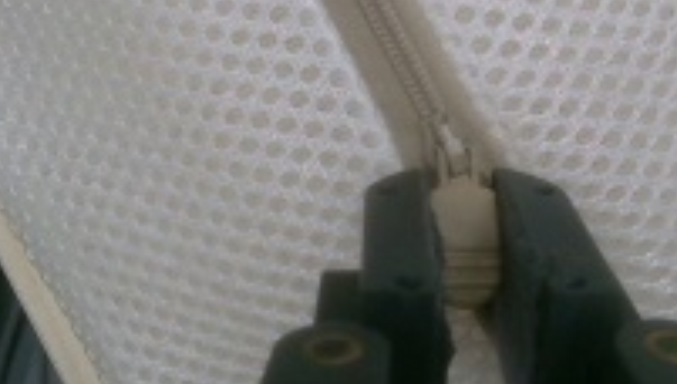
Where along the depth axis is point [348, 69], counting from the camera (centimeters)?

It's roughly 9.9 cm from the lens.

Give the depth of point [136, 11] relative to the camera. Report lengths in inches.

4.1 in.

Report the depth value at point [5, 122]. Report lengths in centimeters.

12.5 cm from the camera.

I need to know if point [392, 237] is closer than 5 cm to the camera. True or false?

false

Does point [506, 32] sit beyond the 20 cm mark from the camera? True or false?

false

